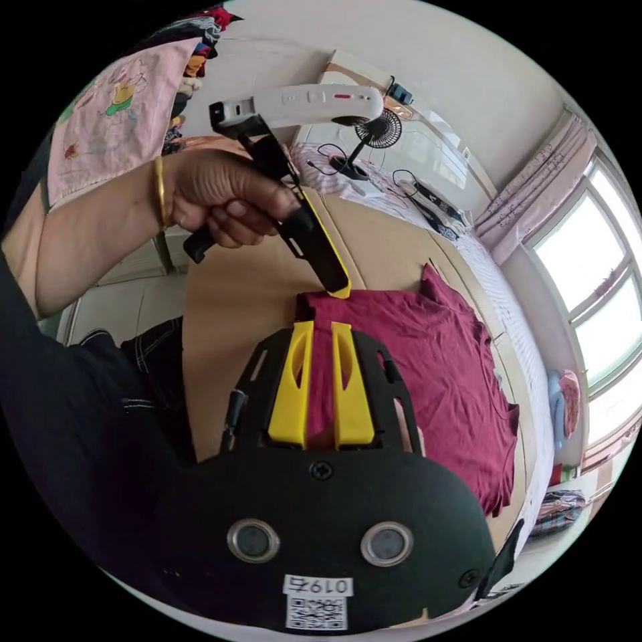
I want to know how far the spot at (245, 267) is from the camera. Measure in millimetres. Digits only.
210
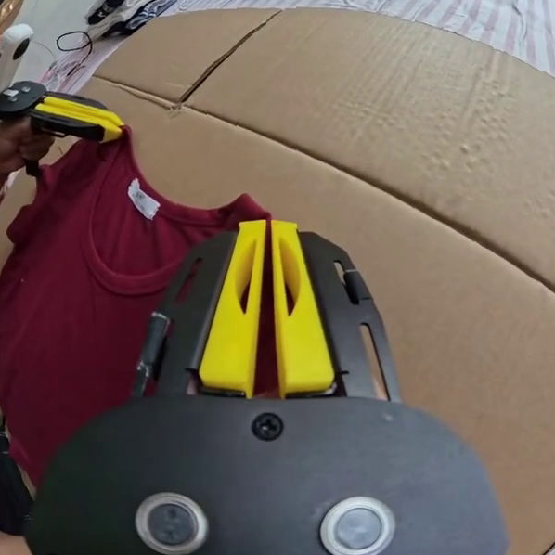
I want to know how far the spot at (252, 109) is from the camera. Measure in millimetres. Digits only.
216
